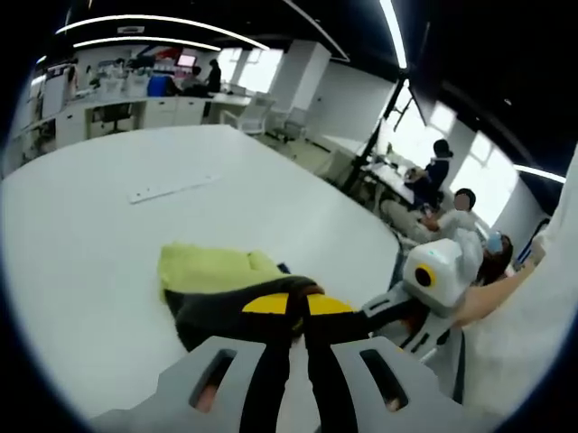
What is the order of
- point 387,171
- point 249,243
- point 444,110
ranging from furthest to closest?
1. point 444,110
2. point 387,171
3. point 249,243

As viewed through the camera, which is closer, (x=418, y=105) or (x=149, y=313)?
(x=149, y=313)

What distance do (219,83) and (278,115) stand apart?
1.769 m

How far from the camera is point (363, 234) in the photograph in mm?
617

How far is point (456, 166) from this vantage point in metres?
3.217

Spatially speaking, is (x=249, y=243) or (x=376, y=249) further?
(x=376, y=249)

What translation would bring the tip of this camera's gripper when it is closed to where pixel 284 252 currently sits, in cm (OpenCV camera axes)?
(-2.4, 4.0, 29.9)

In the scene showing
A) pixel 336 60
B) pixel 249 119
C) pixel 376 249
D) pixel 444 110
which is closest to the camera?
pixel 376 249

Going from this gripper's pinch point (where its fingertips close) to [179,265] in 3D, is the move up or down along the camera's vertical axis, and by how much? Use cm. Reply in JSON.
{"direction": "down", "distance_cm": 2.8}

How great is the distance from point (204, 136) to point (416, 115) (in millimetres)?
4549

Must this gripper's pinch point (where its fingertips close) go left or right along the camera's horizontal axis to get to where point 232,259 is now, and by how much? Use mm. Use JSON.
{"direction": "left", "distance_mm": 89}

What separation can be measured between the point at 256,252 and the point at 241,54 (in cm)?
689.8

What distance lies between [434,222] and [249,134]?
88.73 inches

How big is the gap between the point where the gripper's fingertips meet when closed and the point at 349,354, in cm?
7.6

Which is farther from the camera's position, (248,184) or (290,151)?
(290,151)

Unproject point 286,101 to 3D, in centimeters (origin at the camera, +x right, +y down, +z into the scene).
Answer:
(-21.9, -246.8, 378.0)

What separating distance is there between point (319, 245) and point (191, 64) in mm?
5382

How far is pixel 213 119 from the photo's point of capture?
3.020m

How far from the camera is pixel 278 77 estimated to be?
12.103ft

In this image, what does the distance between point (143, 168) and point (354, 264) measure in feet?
2.275

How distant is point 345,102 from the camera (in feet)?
13.565

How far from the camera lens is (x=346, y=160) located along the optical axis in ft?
7.592

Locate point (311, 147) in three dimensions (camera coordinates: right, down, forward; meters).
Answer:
(0.375, -1.658, 4.741)

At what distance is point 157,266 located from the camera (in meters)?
0.264

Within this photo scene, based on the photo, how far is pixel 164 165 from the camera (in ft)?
1.669

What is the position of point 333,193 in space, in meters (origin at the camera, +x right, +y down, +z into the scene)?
(0.157, -0.078, 0.798)

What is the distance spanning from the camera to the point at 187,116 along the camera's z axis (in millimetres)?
1872
